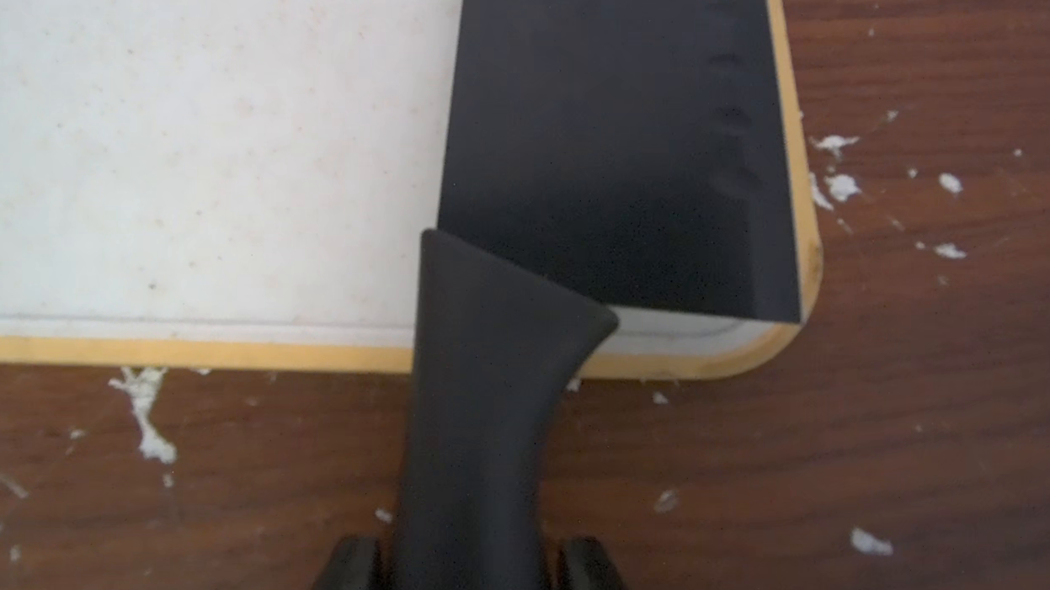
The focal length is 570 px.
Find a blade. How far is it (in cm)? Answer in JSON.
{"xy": [616, 71], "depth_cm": 12.2}
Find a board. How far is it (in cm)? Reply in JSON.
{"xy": [56, 29], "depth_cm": 13.5}
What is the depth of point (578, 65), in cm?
12.2
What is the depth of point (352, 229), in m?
0.121
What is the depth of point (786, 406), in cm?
11.4
